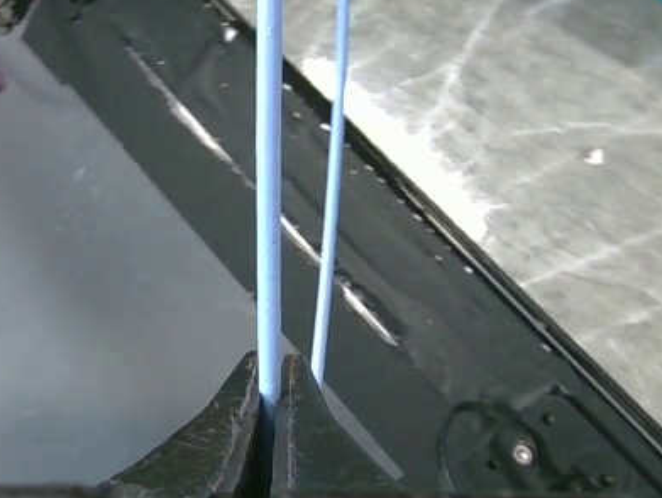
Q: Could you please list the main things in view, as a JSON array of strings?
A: ["light blue cable-like strands", "dark gripper jaws", "black surface with a shiny streak", "smooth grey surface", "pale grey surface with light streaks", "round metal screw or bolt"]
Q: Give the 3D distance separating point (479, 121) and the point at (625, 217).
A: 0.090 m
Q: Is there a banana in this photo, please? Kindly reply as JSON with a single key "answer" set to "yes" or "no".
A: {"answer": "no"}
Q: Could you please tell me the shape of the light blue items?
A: Long, thin and nearly straight
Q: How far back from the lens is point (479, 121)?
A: I'd estimate 0.367 m.
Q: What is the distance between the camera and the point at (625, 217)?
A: The camera is 0.335 m from the point at (625, 217).
